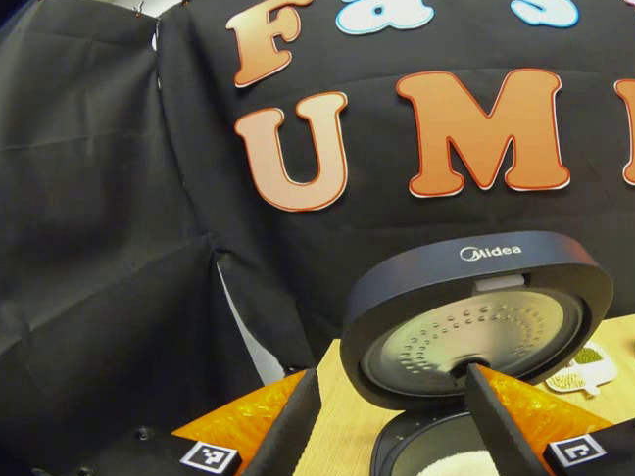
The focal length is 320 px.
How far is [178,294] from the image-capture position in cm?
81.7

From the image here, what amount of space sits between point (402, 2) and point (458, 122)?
15.18 inches

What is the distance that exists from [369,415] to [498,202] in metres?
0.560

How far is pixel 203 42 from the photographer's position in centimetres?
78.6

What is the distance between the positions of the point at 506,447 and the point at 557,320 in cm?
19.7

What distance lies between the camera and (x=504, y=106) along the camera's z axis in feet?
1.644

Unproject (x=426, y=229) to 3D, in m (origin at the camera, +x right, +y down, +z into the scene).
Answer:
(0.249, -0.022, 0.684)

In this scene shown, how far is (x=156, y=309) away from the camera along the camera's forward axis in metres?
0.723

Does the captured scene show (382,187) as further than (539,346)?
Yes

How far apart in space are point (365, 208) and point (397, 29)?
50.1cm

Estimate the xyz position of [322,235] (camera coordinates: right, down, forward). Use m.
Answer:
(0.014, -0.007, 0.838)

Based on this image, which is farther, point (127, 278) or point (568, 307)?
point (127, 278)

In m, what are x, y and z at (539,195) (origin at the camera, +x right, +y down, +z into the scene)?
(0.462, -0.106, 0.534)

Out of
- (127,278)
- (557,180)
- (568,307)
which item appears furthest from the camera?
(127,278)

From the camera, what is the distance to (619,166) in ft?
1.389

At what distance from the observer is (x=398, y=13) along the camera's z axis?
0.538 meters

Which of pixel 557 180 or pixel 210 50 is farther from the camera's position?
pixel 210 50

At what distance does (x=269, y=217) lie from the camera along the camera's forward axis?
917mm

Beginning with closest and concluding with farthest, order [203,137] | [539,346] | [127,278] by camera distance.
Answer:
1. [539,346]
2. [127,278]
3. [203,137]

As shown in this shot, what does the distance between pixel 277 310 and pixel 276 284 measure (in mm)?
113

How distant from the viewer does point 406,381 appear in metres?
0.285

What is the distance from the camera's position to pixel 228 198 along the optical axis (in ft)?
3.108

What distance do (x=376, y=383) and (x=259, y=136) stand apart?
0.747m
